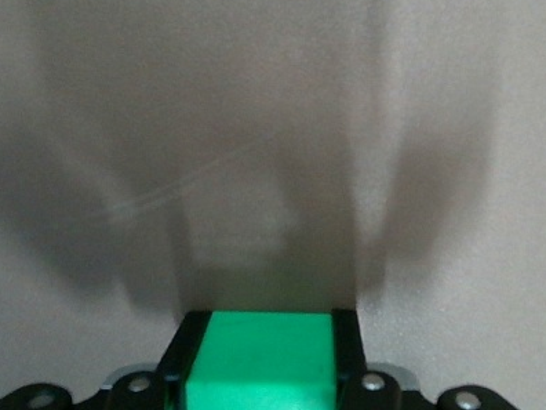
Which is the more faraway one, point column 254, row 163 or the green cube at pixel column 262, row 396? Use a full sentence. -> When point column 254, row 163 and the green cube at pixel column 262, row 396 are compared by camera distance, the farther is point column 254, row 163.
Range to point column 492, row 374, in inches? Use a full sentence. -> Along the camera's viewing axis, point column 492, row 374 is 6.4 inches out.
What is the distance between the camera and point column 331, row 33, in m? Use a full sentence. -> The z-distance from the camera to point column 331, row 33 is 0.133 meters.
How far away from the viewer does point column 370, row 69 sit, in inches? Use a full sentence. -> The camera is separated from point column 370, row 69 by 5.3 inches.
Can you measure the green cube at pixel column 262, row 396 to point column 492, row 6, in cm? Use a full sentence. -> The distance separating the green cube at pixel column 262, row 396 and point column 492, row 6 is roughly 11.0 centimeters.
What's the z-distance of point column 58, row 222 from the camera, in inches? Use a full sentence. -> From the viewpoint of this photo, point column 58, row 222 is 6.1 inches away.
